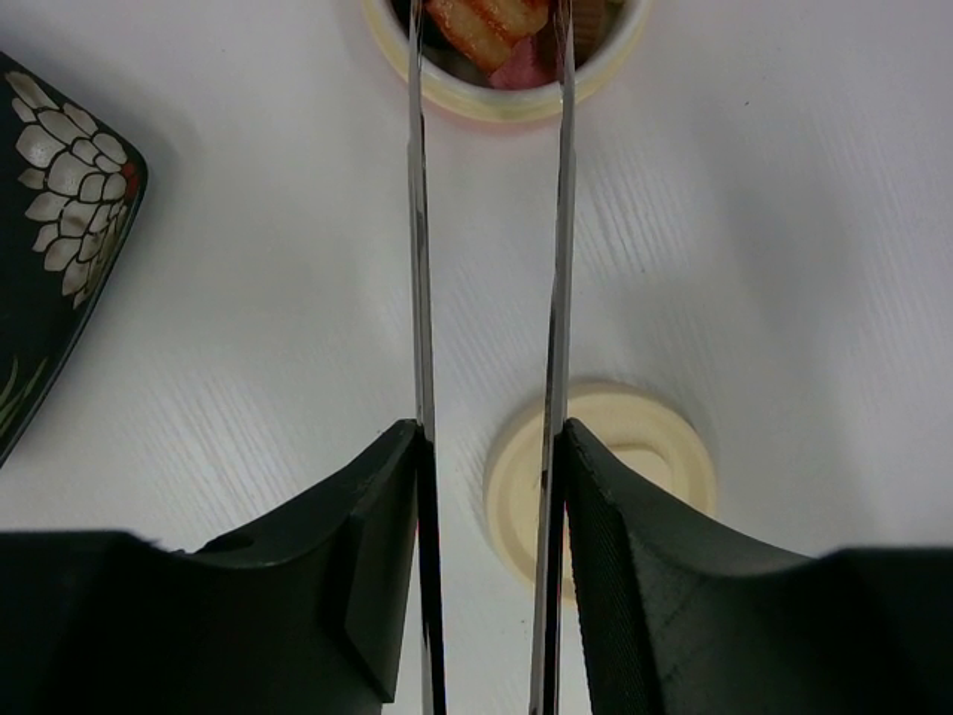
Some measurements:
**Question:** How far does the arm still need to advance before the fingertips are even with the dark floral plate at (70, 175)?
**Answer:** approximately 14.1 cm

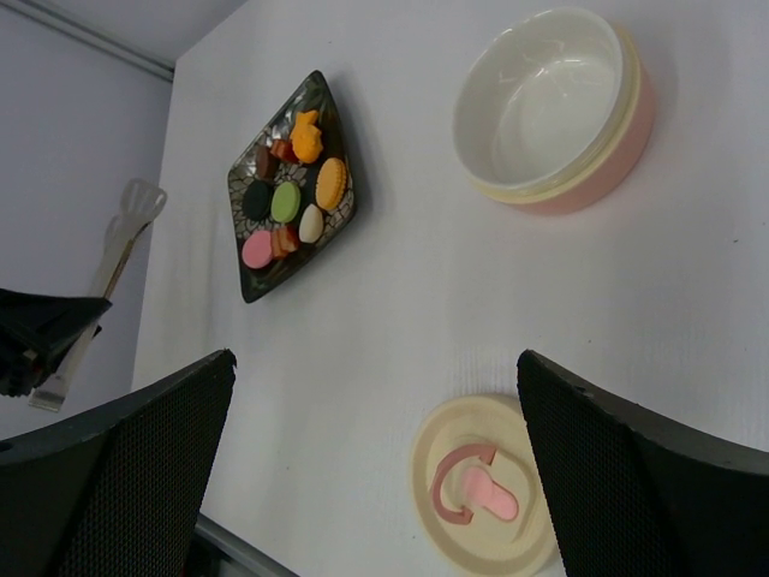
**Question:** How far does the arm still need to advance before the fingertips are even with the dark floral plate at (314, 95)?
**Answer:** approximately 38.3 cm

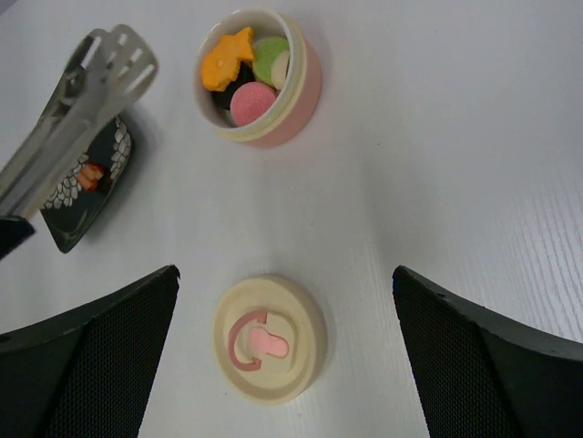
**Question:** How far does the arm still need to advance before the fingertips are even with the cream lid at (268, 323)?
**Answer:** approximately 5.7 cm

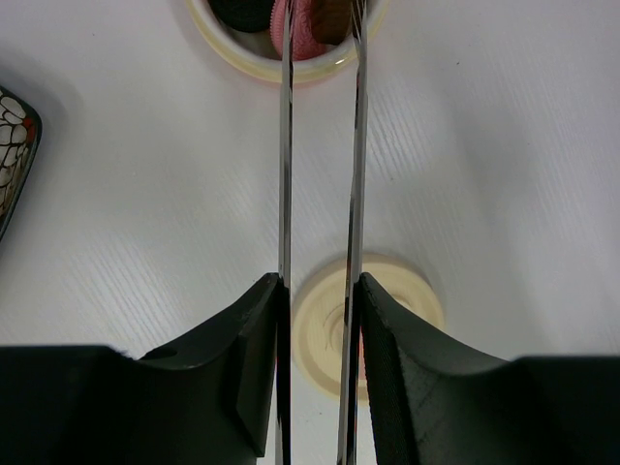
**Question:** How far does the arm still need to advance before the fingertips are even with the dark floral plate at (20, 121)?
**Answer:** approximately 11.1 cm

